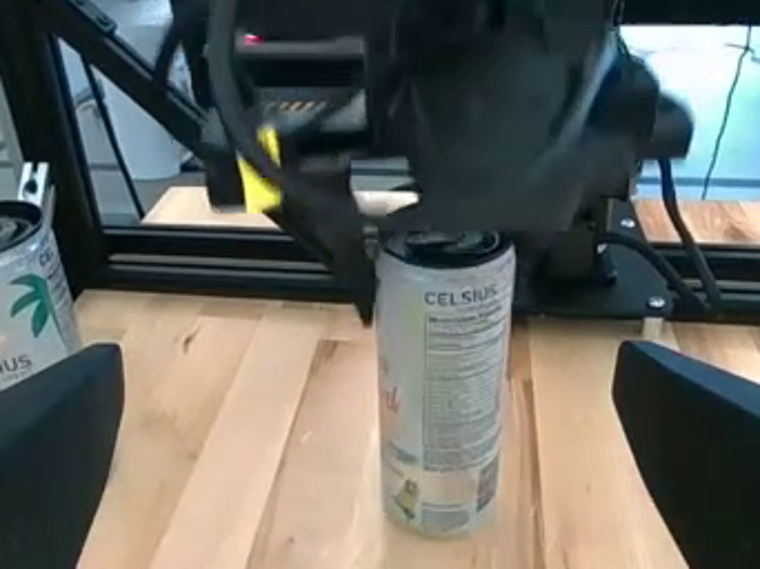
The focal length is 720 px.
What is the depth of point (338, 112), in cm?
25.5
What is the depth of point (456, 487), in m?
0.323
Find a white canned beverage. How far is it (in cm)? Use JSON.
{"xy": [445, 272], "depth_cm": 26.2}
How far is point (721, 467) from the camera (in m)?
0.084
